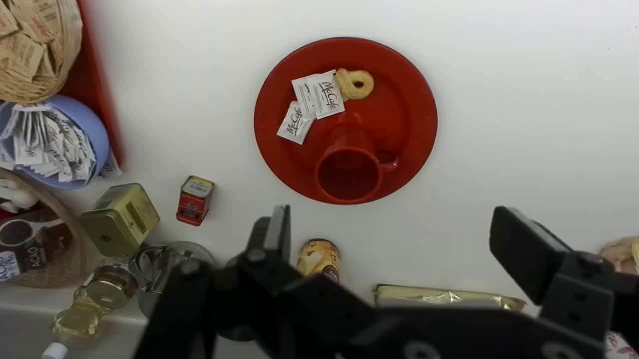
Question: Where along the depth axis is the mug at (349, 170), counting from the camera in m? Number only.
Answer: 0.519

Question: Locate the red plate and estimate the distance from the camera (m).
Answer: (419, 119), 0.486 metres

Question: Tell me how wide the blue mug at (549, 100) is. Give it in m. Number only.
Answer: Not visible

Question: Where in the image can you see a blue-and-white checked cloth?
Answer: Blue-and-white checked cloth not found

